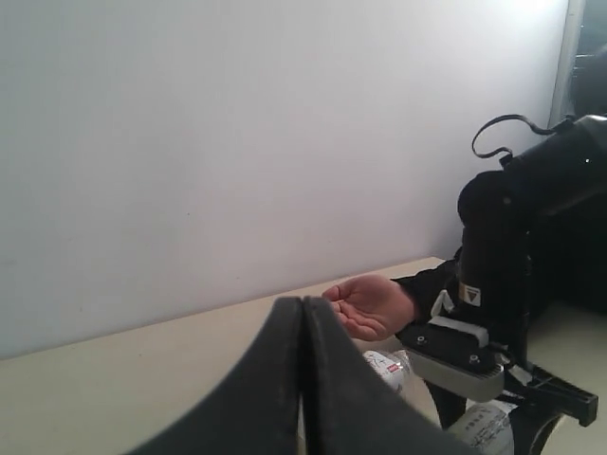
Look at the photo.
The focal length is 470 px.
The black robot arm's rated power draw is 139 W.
Input: Check which of the point at x=31, y=432 and the pale wall located at x=237, y=141 is farther from the camera.
Output: the pale wall located at x=237, y=141
Input: Tell me: the point at x=165, y=391 or the point at x=325, y=27, which is nearer the camera?
Output: the point at x=165, y=391
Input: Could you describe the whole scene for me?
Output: A light tabletop stands in front of a plain pale wall. On the right is a black robotic arm with a cable, and near it an open hand rests palm up beside a whitish crinkly item. A dark, out-of-focus shape rises from the bottom edge close to the camera.
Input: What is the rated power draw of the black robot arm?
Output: The black robot arm's rated power draw is 139 W.
Input: Does the point at x=336, y=384 fall at a range of less than 3 cm from the camera?
Output: no
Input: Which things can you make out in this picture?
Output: I can see a black robot arm, an upturned hand, a light tabletop, a pale wall, a whitish crinkly item and a dark blurry shape up close.
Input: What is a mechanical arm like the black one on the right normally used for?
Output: Moving and handling objects
